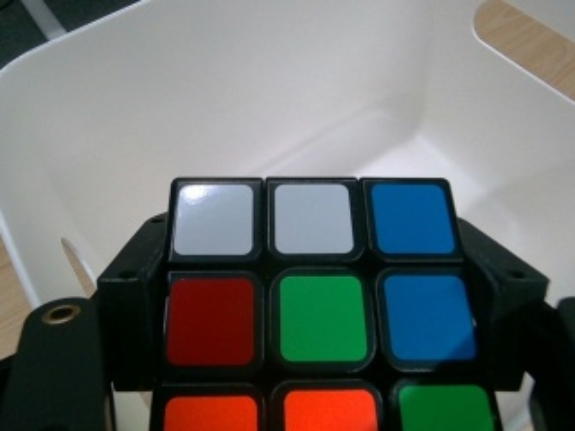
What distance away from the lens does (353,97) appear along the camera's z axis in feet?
0.978

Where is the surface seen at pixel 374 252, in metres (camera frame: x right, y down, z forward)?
(0.018, 0.008, 0.082)

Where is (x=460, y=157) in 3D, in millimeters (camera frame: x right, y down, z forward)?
(126, -43, 292)

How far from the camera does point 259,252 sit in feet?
0.267

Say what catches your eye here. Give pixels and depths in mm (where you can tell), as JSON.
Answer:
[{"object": "colour-tiled puzzle cube", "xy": [313, 306], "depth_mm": 76}, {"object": "cut-out handle", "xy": [545, 51]}]

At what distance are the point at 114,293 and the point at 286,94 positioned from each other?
207mm

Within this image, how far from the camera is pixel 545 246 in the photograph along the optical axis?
0.849ft

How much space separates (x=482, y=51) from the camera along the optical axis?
24.2cm

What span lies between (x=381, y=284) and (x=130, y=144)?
0.164m

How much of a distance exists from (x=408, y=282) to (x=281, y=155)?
0.217 metres

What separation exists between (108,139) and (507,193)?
253mm

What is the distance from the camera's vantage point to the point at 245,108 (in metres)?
0.236

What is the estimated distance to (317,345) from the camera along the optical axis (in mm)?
72

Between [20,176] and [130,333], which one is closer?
[130,333]

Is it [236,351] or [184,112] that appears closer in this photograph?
[236,351]

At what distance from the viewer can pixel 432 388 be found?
6.9 cm

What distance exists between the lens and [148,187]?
0.225 meters

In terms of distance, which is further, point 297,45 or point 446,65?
point 446,65
